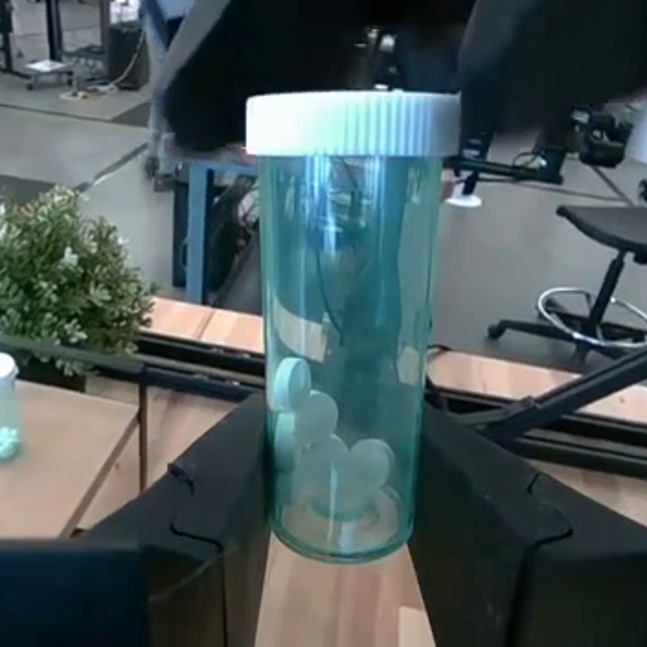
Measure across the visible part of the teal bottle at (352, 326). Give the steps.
True size ≈ 6.9 cm
Opposite edges: (352, 90), (352, 561)
Apparent size = 561 - 90 = 471 px
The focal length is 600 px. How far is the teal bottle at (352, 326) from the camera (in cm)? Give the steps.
Depth = focal length × true size / apparent size = 600 × 6.9 / 471 = 8.8 cm
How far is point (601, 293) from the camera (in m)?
2.221
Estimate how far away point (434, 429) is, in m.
0.089
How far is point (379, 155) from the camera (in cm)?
7.7
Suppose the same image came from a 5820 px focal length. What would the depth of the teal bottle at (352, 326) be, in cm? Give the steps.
Depth = focal length × true size / apparent size = 5820 × 6.9 / 471 = 85.3 cm
